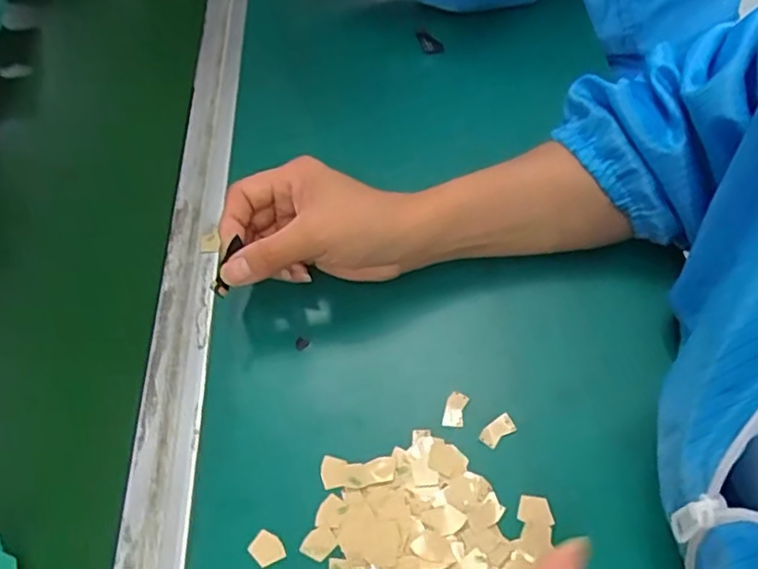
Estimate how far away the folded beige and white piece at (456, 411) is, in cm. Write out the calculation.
Opposite edges: (459, 392), (451, 427)
Real span ≈ 2.0 cm
Span in pixels = sqrt((459 - 451)^2 + (427 - 392)^2) = 36 px
Focal length ≈ 620 px
Depth = focal length * real span / span in pixels = 620 * 2.0 / 36 = 34.4 cm
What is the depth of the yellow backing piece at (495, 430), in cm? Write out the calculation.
Opposite edges: (482, 442), (512, 418)
Real span ≈ 2.1 cm
Span in pixels = sqrt((512 - 482)^2 + (442 - 418)^2) = 38 px
Depth = focal length * real span / span in pixels = 620 * 2.1 / 38 = 34.3 cm
